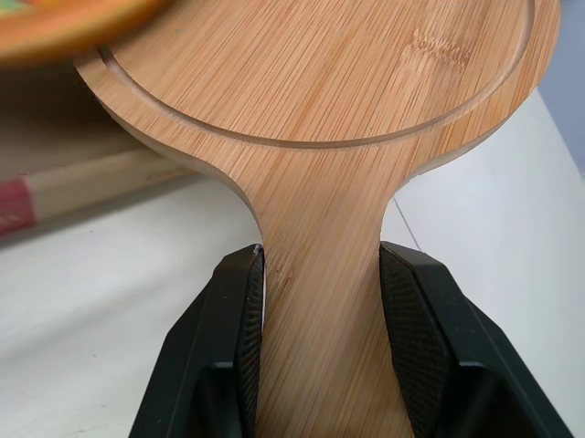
* **the point at (x=195, y=336) compared to the point at (x=332, y=321), nearer:** the point at (x=195, y=336)
* **the point at (x=327, y=138) distance to camera:** 11.2cm
* **the point at (x=504, y=73) depth (from camera):** 12.4cm
